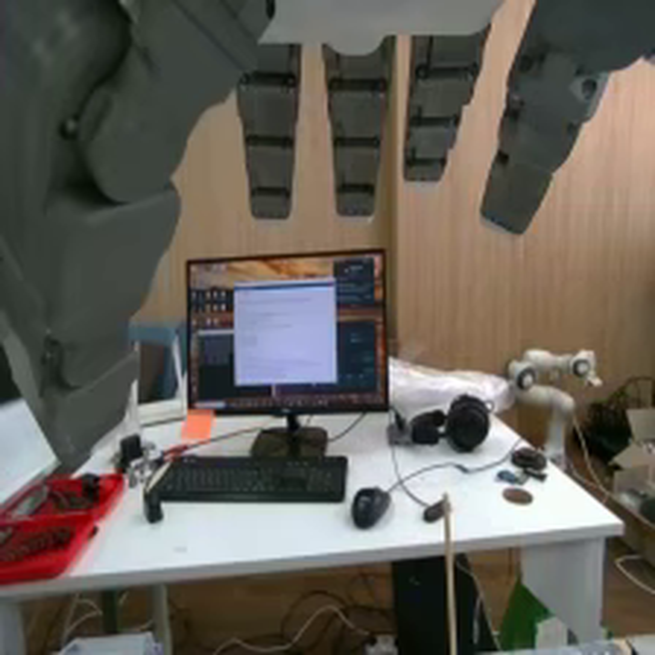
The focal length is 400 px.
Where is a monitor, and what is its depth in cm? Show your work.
Pixel: (282, 334)
Edge pixels: (190, 356), (388, 349)
Apparent size = sqrt((388 - 190)^2 + (356 - 349)^2) = 198 px
True size: about 52.5 cm
Distance from the camera = focal length * true size / apparent size = 400 * 52.5 / 198 = 106.1 cm
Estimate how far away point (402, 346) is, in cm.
225.8
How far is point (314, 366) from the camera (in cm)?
104.3
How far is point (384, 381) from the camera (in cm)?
102.8
